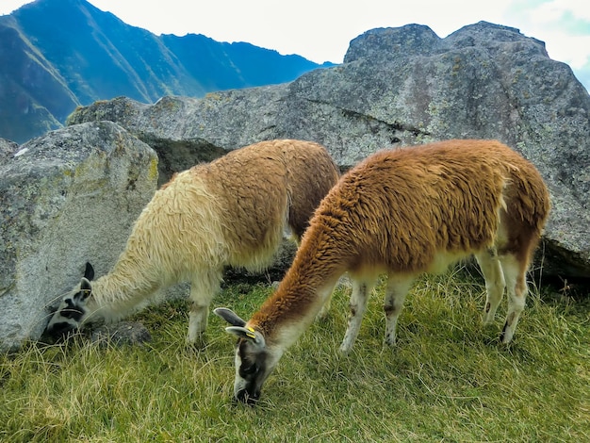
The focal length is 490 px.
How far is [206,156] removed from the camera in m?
7.72

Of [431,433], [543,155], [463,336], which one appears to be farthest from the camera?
[543,155]

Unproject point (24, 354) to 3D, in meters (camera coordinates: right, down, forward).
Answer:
(-2.58, 1.27, 4.68)

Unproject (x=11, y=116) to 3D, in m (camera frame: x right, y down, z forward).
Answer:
(-3.84, -1.43, 6.64)

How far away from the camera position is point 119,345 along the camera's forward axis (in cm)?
515

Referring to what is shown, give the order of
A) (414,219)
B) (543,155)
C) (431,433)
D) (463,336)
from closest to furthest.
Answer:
1. (431,433)
2. (414,219)
3. (463,336)
4. (543,155)

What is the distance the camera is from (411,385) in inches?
168

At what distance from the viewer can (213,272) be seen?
17.6ft

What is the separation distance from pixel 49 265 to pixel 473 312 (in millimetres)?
4594

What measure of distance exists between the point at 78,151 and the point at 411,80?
463 cm

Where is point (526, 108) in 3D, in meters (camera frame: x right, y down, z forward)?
(3.05, -1.49, 6.46)

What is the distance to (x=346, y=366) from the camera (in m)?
4.59

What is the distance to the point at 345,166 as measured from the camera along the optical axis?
22.4 feet

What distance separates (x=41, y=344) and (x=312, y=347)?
2.79m

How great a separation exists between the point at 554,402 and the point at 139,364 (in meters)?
3.62

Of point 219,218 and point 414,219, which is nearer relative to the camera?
point 414,219

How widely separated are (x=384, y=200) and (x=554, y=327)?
239cm

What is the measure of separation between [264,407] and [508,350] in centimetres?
247

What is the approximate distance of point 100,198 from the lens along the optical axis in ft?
19.2

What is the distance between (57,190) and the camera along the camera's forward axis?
5.07 metres

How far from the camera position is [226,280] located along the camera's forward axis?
734cm

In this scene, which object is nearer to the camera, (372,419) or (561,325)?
(372,419)

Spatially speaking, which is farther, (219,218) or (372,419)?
(219,218)
